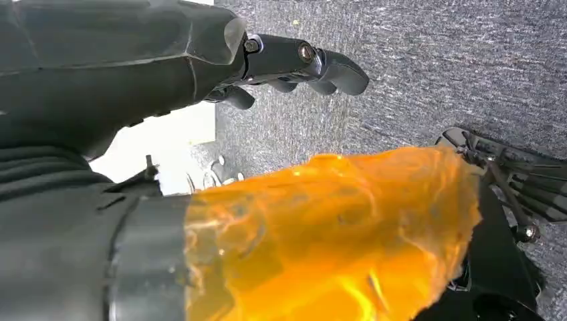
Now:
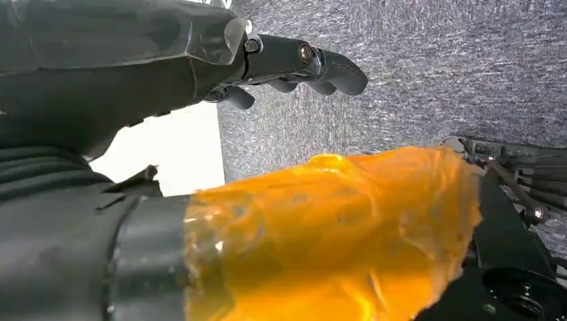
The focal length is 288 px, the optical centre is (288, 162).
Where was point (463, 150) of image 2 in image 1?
[464, 144]
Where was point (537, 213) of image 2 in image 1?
[529, 232]
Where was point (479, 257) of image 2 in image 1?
[471, 278]
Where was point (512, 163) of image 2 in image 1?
[509, 166]
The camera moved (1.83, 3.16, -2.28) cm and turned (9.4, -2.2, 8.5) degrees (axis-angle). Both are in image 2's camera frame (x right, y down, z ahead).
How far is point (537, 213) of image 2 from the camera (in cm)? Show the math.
Same point in image 1: (529, 232)
Lens distortion: small
Without the rotation = (529, 232) rotated by (-9.4, 2.2, -8.5) degrees = (572, 247)
Disparity in x = 572 - 537 = 35 px
Pixels from centre = 572 - 288 = 284 px
Depth = (focal length * move right - pixels from centre * move ahead) / disparity = (288 * 1.83 - 284 * (-2.28)) / 35 = (527.04 - (-647.52)) / 35 = 1174.56 / 35 = 33.6 cm
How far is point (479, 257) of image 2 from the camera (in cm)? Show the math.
Same point in image 1: (471, 278)
Lens distortion: small
Without the rotation = (471, 278) rotated by (-9.4, 2.2, -8.5) degrees = (523, 308)
Disparity in y = 308 - 257 = 51 px
Pixels from centre = 308 - 162 = 146 px
Depth = (focal length * move down - pixels from centre * move ahead) / disparity = (288 * 3.16 - 146 * (-2.28)) / 51 = (910.08 - (-332.88)) / 51 = 1242.96 / 51 = 24.4 cm
